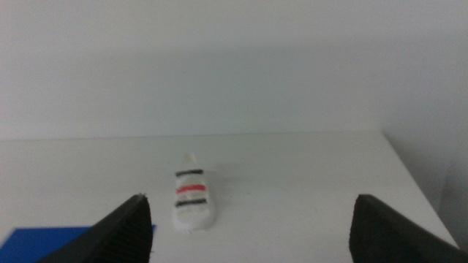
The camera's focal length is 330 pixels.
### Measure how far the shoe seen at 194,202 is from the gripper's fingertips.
34.3 cm

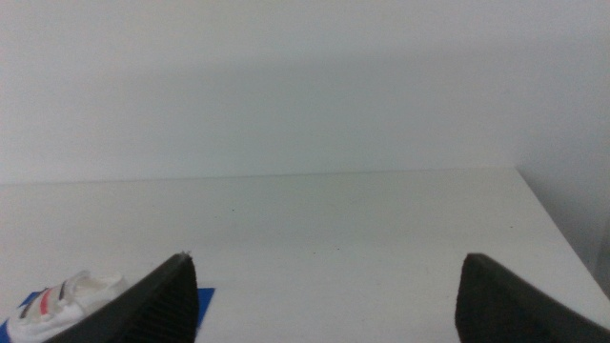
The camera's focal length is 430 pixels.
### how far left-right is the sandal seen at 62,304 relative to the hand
left 21.3 cm

